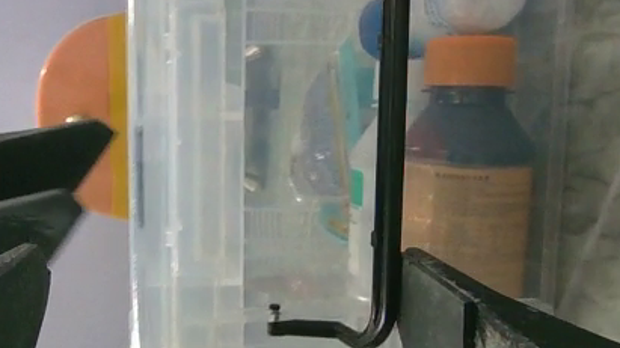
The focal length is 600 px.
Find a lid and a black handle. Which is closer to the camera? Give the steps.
Lid: pixel (466, 61), depth ≈ 18.9 cm
Black handle: pixel (389, 109), depth ≈ 12.9 cm
Comparison: 12.9 < 18.9
Answer: black handle
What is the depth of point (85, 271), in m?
0.834
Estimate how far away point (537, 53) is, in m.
0.194
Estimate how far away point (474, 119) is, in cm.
19.1
